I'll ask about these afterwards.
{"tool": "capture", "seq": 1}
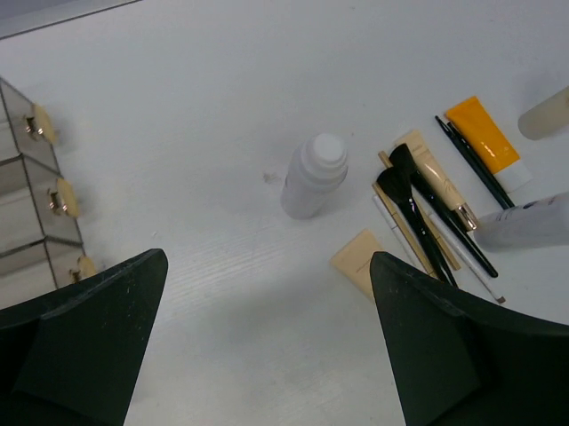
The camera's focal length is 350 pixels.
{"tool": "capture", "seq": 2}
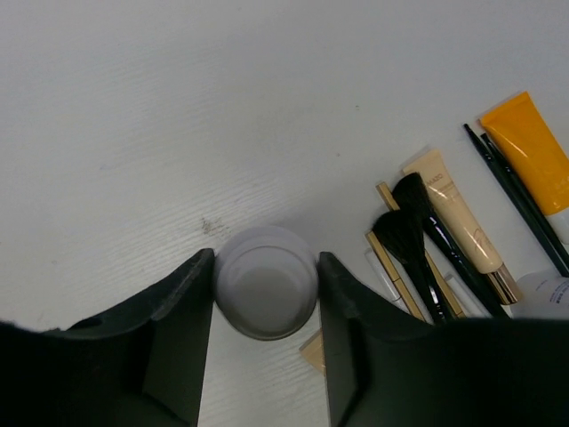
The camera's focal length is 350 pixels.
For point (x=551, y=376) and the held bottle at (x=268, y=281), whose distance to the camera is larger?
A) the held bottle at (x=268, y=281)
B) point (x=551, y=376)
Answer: A)
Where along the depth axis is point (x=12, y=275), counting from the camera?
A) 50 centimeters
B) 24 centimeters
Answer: B)
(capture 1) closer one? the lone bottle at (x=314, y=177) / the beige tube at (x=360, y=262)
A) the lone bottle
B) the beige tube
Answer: A)
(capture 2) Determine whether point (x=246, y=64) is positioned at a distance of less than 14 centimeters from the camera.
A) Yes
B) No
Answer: B)
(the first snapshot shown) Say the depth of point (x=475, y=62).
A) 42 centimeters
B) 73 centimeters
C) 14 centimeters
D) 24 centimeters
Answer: A)
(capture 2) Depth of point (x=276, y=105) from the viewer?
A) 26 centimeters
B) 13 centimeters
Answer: A)
